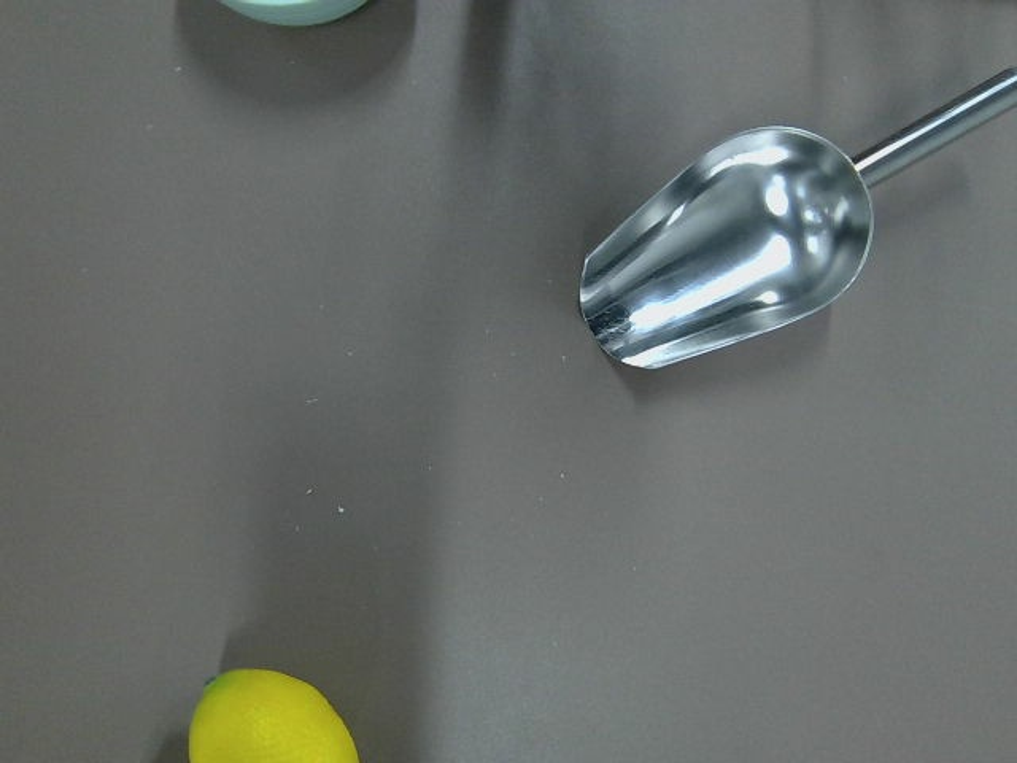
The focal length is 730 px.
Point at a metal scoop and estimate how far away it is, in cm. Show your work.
Pixel: (754, 239)
Edge pixels: (767, 127), (847, 286)
Apparent size = sqrt((847 - 767)**2 + (286 - 127)**2) = 178 px
Real size ~ 8.9 cm
Distance = focal length * real size / apparent size = 730 * 8.9 / 178 = 36.5 cm
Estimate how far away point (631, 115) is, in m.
0.408
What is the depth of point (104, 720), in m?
0.379
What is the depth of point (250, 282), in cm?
39.9
